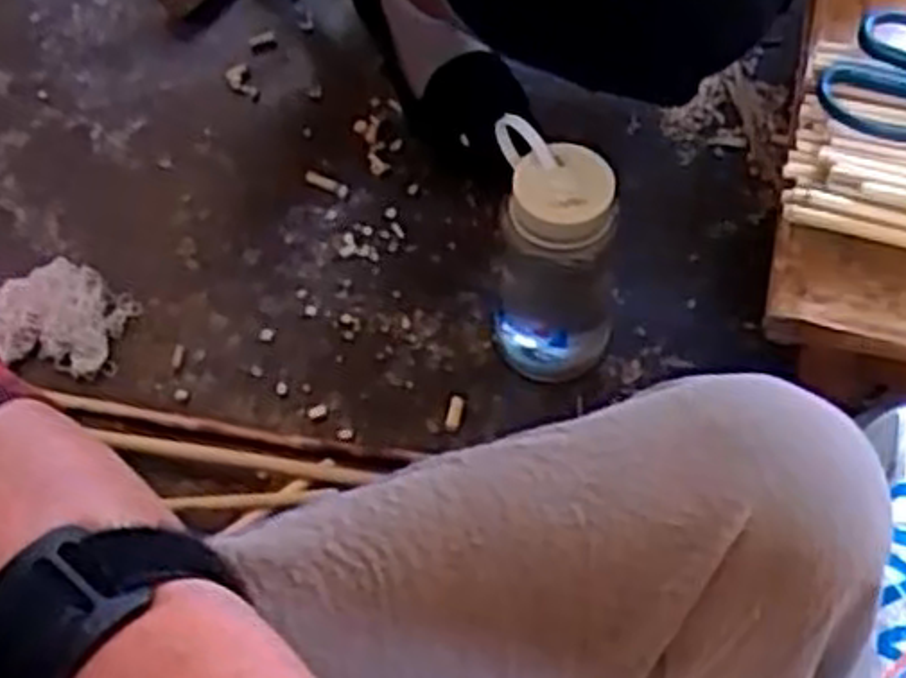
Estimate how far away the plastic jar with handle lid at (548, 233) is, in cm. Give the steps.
Edge pixels: (531, 124), (530, 380)
Actual size ~ 17.9 cm
Size in the image = sqrt((531 - 530)**2 + (380 - 124)**2) = 256 px
Focal length ~ 1190 px
Depth = focal length * actual size / size in the image = 1190 * 17.9 / 256 = 83.2 cm
